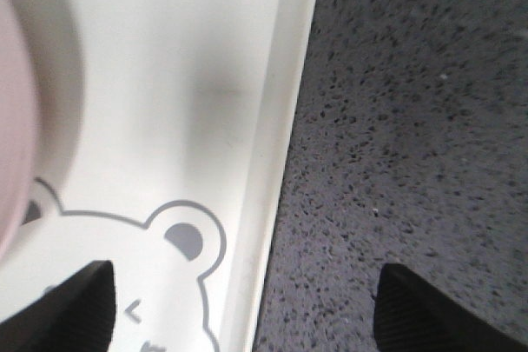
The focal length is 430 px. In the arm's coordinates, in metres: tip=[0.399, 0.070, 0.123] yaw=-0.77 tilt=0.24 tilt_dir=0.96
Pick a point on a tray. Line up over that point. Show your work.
Tray: pixel (169, 89)
Spot straight below the gripper: (253, 244)
Gap right in the picture ≈ -0.037 m
Gap up in the picture ≈ 0.062 m
Picture right, in the arm's axes = (cos(yaw), sin(yaw)) = (cos(-0.77), sin(-0.77)) = (0.718, -0.696)
Picture up, in the arm's axes = (-sin(yaw), cos(yaw)) = (0.696, 0.718)
Move = gap right × picture right + gap up × picture up = -0.037 × (0.718, -0.696) + 0.062 × (0.696, 0.718) = (0.017, 0.070) m
Goal = tip + move = (0.399, 0.070) + (0.017, 0.070) = (0.416, 0.140) m
Length of the move = √(0.017² + 0.070²) = 0.072 m
Lined up before moving (within 0.02 m)? 0.072 ≥ 0.02, so no
